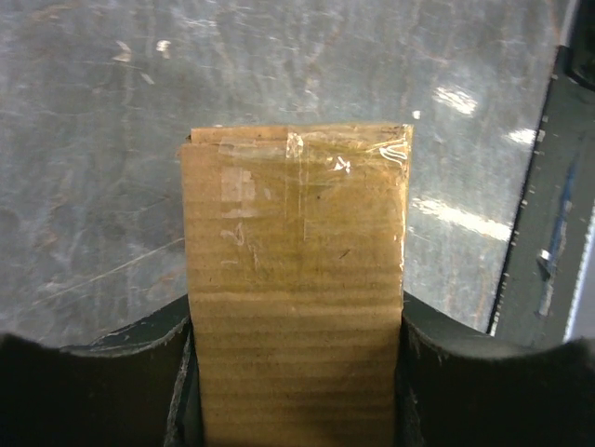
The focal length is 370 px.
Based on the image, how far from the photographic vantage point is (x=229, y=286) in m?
0.085

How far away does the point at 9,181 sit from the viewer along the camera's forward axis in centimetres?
20.2

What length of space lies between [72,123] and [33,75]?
0.100ft

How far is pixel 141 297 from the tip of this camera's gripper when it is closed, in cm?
13.6

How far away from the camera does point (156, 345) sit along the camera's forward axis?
7.0cm

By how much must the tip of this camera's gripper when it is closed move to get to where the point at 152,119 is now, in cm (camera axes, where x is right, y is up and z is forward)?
(-9.3, 8.5, 8.0)

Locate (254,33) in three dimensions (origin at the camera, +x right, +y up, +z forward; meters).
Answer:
(-0.034, 0.133, 0.251)

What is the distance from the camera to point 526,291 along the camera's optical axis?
38.1 cm

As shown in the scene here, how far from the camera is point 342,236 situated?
8.3 cm

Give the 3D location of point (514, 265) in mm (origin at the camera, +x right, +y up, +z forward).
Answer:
(218, -42, 373)

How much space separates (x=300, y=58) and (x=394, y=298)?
229 mm

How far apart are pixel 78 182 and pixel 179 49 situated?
105 millimetres

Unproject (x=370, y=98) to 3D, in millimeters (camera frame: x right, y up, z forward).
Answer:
(54, 101, 291)

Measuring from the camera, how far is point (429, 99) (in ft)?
1.034

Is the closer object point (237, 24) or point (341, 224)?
point (341, 224)

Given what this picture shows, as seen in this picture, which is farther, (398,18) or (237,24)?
(398,18)

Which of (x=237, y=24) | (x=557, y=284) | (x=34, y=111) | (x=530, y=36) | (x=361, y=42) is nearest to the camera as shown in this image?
(x=34, y=111)

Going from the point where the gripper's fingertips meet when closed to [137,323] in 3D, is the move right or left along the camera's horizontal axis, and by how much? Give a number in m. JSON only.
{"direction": "left", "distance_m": 0.039}

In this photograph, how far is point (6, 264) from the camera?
205mm

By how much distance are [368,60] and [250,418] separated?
275 mm

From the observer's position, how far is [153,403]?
0.065m

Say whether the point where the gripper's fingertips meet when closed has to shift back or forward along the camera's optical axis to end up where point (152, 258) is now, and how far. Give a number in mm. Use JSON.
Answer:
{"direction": "forward", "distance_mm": 86}

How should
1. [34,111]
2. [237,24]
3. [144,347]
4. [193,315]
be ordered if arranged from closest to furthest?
[144,347] → [193,315] → [34,111] → [237,24]

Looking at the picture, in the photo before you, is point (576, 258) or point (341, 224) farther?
point (576, 258)

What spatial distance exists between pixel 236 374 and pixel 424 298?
273 millimetres

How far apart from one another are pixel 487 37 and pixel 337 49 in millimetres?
164

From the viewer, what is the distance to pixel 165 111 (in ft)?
0.762
